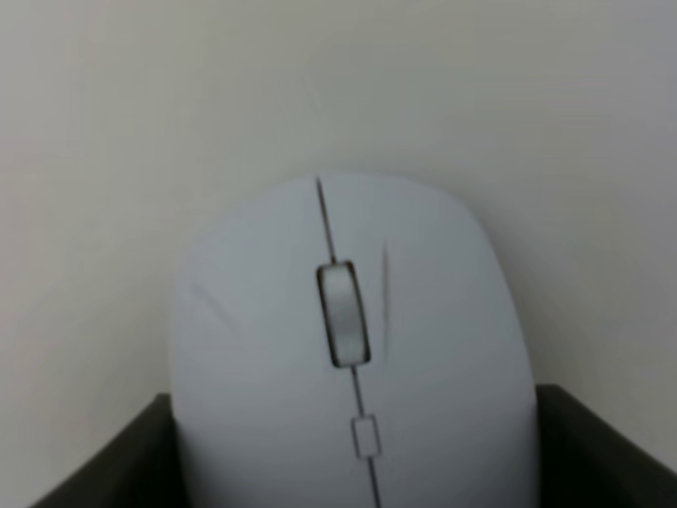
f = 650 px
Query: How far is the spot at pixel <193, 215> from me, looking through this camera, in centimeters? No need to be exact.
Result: 12 cm.
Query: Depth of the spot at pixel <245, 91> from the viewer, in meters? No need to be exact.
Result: I'd estimate 0.12 m.
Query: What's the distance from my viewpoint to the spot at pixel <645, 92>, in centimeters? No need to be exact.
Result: It's 13 cm away.
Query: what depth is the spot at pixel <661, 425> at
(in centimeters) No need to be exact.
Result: Depth: 15 cm.
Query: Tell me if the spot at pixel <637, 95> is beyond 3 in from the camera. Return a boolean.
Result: True
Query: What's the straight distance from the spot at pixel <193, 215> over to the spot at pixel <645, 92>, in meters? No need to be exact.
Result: 0.09 m or so.
